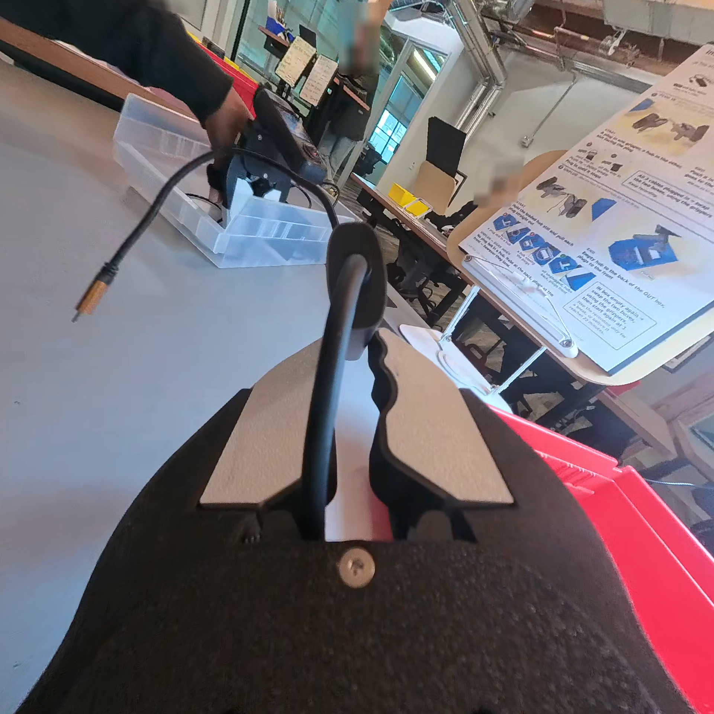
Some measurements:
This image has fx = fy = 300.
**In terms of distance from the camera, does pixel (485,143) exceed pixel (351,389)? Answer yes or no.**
yes

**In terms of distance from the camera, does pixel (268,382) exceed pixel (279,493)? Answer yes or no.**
yes

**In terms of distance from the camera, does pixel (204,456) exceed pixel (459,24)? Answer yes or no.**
no

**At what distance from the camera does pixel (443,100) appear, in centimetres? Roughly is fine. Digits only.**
445

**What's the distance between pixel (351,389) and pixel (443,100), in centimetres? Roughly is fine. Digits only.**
578

